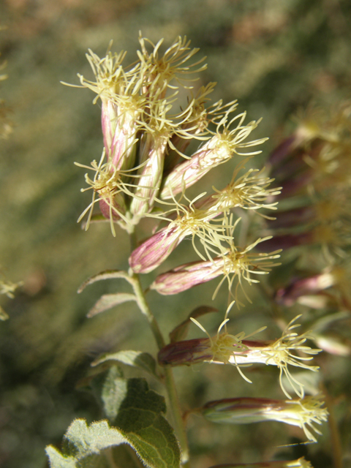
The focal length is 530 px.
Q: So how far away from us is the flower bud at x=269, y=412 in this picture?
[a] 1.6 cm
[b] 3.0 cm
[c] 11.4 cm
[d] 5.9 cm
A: d
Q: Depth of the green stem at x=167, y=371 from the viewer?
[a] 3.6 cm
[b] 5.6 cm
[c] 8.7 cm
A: b
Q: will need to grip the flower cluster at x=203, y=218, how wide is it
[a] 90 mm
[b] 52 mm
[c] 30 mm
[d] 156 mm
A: c
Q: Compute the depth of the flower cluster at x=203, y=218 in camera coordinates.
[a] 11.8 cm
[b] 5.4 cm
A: b
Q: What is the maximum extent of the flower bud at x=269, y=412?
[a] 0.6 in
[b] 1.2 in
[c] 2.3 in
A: a
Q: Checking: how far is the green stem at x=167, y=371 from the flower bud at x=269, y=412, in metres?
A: 0.013 m
